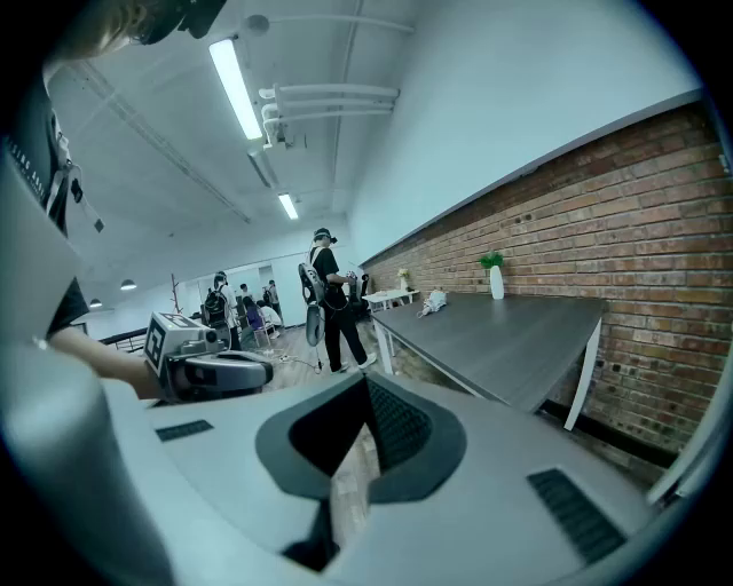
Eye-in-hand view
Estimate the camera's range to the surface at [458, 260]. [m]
I'd say 1.38 meters.
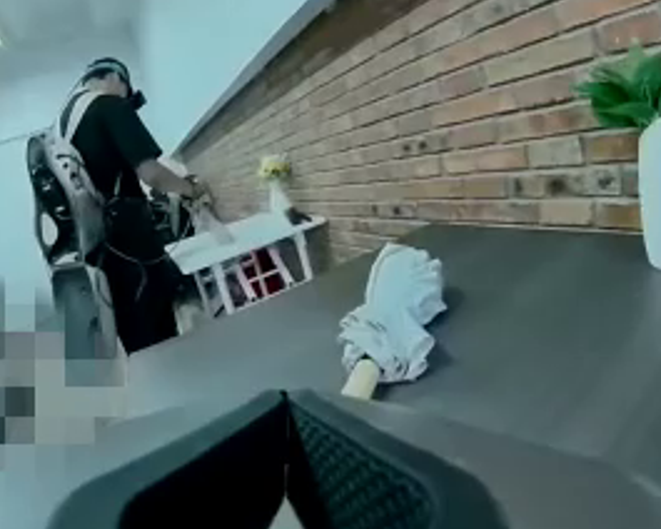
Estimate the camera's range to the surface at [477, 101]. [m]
I'd say 0.75 meters.
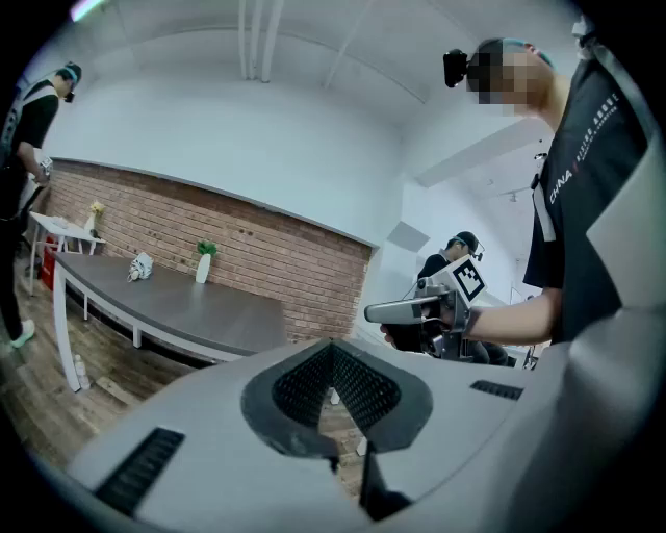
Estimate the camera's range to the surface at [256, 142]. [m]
I'd say 1.05 meters.
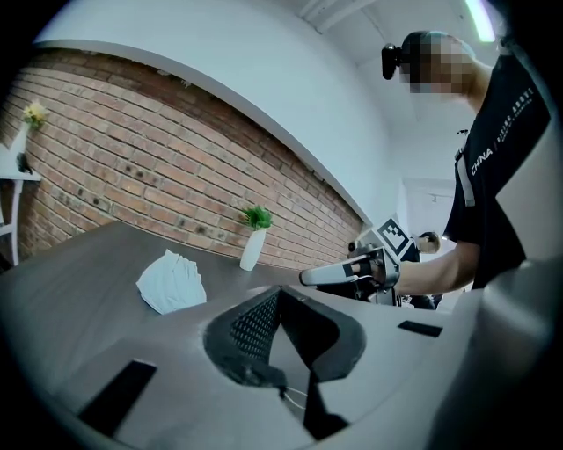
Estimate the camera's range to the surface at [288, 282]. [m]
I'd say 0.63 meters.
